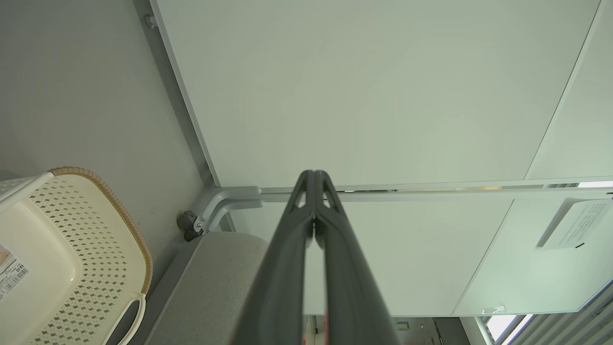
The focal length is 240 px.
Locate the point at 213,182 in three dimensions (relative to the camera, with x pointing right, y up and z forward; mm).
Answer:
(-401, -41, 1024)

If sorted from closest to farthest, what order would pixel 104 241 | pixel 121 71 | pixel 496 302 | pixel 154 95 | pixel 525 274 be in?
pixel 104 241 < pixel 121 71 < pixel 154 95 < pixel 525 274 < pixel 496 302

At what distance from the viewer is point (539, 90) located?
0.639 metres

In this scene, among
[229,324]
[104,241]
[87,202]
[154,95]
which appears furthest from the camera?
[154,95]

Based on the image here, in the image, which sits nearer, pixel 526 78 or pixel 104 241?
pixel 104 241

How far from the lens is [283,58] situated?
64.7 cm

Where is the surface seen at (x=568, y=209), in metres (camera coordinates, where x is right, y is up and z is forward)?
(1.053, -0.151, 0.899)

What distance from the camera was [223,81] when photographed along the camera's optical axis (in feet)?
2.277

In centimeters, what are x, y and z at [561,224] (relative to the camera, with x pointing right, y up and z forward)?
(107.8, -22.3, 94.6)

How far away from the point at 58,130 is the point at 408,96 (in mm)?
836

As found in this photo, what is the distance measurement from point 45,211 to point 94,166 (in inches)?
5.57

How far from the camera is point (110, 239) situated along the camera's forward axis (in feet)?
1.444

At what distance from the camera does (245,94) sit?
0.713 m

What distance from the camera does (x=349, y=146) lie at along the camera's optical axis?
31.52 inches

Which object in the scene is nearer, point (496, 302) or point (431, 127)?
point (431, 127)

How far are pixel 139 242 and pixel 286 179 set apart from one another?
1.714 ft

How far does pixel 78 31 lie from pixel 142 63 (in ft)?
0.592

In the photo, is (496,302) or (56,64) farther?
(496,302)

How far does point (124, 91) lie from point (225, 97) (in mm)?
257

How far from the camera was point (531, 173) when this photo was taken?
807mm

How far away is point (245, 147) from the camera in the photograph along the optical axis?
0.824 metres

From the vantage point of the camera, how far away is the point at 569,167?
0.783 meters

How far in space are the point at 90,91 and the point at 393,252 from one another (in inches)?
47.42
